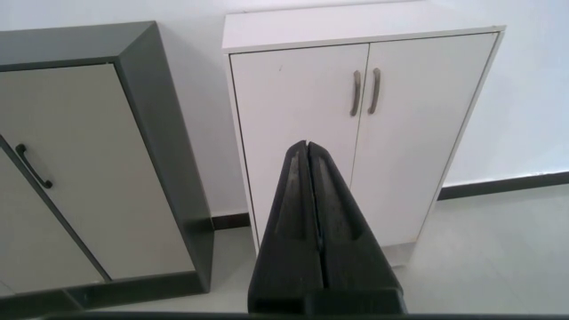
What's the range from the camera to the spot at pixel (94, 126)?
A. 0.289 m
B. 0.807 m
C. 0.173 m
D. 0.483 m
D.
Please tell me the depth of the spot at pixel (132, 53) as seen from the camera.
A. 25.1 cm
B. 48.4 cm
B.
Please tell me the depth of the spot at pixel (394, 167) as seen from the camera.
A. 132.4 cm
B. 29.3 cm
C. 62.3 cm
C.
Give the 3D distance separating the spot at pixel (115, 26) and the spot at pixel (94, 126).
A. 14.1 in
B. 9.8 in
B.
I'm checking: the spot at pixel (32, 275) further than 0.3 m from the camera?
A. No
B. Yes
B.
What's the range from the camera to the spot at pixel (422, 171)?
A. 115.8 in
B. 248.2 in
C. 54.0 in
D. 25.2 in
D.
